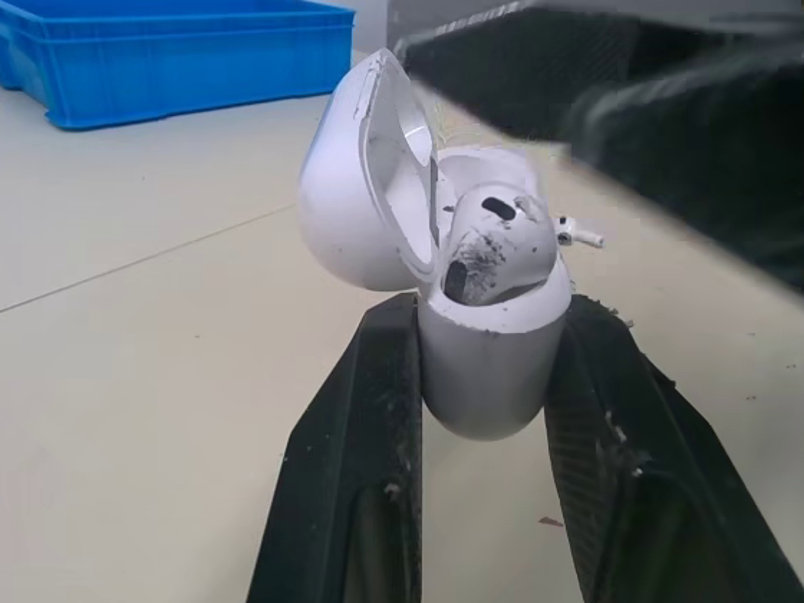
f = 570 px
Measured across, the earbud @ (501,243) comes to 14 mm.
